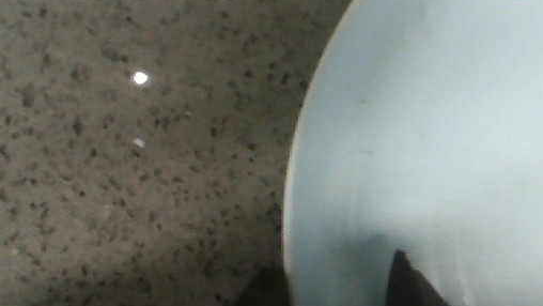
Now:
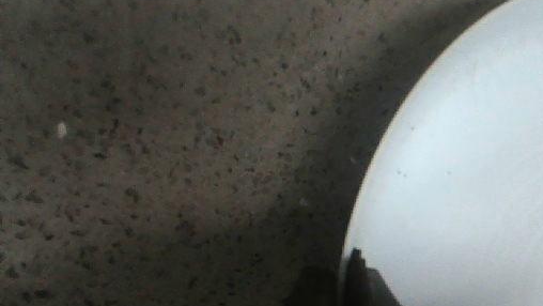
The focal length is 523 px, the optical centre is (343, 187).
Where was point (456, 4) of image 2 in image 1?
out of view
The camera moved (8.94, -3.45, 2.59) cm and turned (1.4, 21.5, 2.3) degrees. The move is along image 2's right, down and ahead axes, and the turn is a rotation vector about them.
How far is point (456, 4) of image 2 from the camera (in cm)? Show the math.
In image 1: out of view, so can't triangulate
Depth by eye ≈ 17.7 cm
